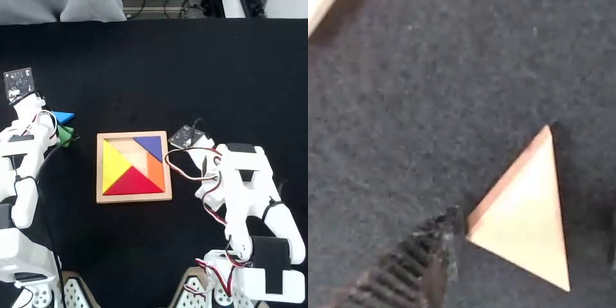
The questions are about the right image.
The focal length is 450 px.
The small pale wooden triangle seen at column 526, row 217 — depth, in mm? 116 mm
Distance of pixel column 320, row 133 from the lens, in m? 0.117 m
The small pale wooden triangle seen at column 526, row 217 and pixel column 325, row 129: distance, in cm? 5.5 cm
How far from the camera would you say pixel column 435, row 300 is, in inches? 4.0 in
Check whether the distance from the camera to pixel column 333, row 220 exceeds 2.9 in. Yep
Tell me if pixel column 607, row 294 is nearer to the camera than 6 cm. Nope
